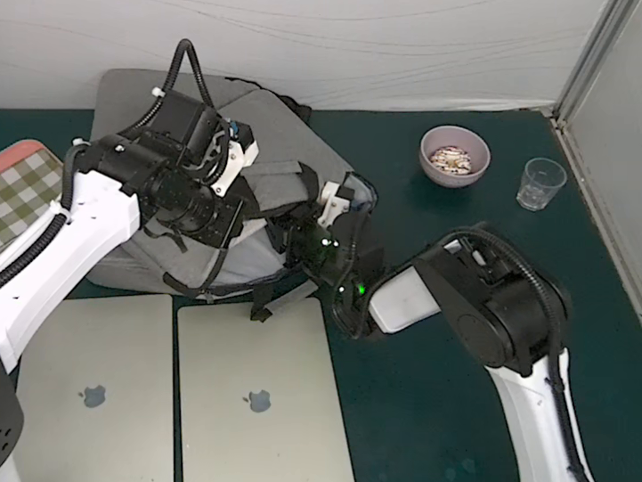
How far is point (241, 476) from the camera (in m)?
0.817
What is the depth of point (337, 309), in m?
0.857
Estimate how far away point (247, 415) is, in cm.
87.0
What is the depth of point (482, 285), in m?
0.619
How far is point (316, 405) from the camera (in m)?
0.882
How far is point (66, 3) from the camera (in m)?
1.072
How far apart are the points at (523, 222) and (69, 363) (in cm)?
77.5
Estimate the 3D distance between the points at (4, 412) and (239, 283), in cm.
48.3
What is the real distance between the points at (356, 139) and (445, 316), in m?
0.519
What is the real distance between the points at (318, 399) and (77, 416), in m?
0.324
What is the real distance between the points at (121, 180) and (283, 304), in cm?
44.5
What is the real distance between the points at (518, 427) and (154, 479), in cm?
44.0
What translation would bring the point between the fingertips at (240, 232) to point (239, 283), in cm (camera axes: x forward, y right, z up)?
8.7, -0.1, -8.0
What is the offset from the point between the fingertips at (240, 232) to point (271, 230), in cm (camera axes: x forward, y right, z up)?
12.3, 4.6, -0.8
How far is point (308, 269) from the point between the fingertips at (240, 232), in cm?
13.8
